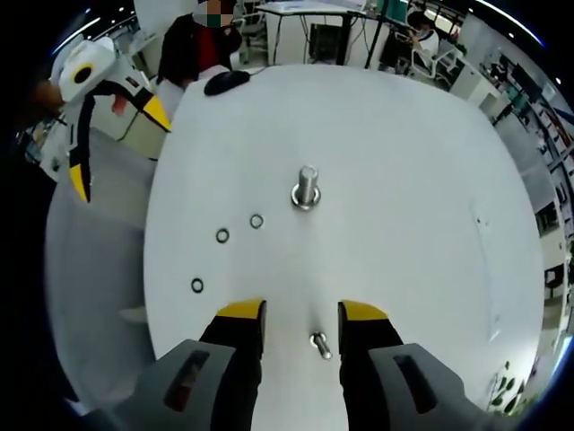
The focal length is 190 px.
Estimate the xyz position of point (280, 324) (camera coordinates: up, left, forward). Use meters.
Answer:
(-0.120, 0.016, 0.193)

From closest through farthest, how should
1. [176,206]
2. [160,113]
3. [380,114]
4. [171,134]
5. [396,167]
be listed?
[160,113] < [176,206] < [396,167] < [171,134] < [380,114]

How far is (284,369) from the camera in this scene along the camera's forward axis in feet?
0.57

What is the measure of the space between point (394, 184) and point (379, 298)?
0.17m

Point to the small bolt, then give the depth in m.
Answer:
(318,343), 0.180 m

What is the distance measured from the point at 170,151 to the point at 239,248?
232mm

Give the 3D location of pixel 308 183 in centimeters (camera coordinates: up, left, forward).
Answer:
(3.6, -1.5, 18.8)

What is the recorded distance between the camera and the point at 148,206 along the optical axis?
24.2 centimetres

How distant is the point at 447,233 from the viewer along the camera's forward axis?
0.23 m

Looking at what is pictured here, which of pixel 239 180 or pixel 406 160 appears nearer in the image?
pixel 239 180

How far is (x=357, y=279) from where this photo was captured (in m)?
0.21

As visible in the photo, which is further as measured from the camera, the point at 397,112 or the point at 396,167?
the point at 397,112

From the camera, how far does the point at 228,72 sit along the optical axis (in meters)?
0.32

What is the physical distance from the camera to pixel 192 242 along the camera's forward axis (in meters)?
0.22

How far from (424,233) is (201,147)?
380mm

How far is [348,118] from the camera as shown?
307mm

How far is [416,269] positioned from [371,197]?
12.0cm

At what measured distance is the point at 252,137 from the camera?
28.4cm
